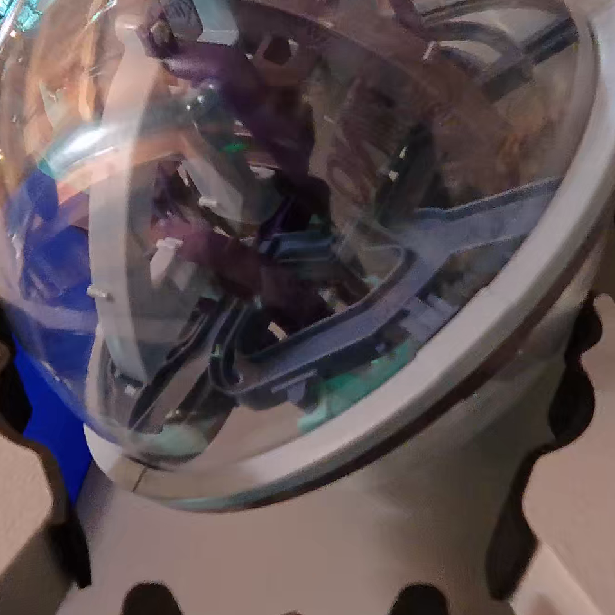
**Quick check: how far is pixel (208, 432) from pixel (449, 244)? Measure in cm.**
Roughly 5.3 cm

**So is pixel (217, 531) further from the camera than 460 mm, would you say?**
No

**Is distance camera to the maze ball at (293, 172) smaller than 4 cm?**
No

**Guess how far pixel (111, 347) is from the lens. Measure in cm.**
Roughly 9.5 cm

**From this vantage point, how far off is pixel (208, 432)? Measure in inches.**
Roughly 3.7 in

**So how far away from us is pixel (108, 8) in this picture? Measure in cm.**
Roughly 9.5 cm

